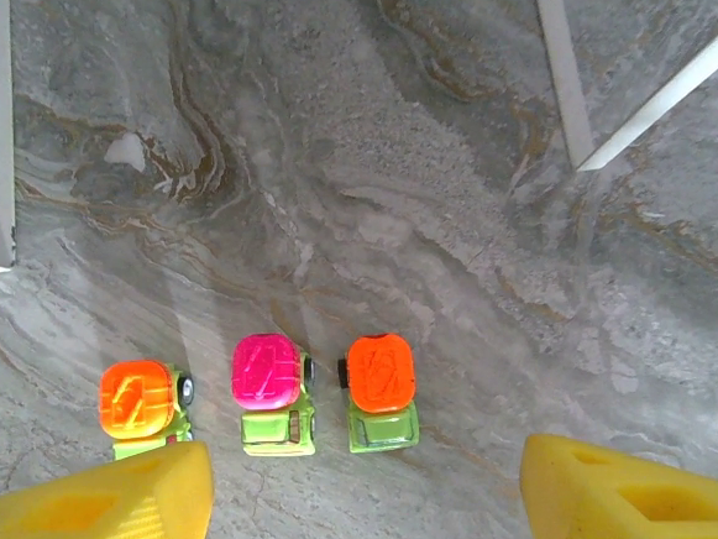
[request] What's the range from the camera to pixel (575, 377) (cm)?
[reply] 21.1
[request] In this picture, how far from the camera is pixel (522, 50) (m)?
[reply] 0.239
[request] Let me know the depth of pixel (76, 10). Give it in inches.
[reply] 10.1
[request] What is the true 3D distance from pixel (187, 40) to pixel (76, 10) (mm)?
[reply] 64
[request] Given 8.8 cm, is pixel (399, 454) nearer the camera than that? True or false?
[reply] false
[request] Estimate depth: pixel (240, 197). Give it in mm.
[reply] 233
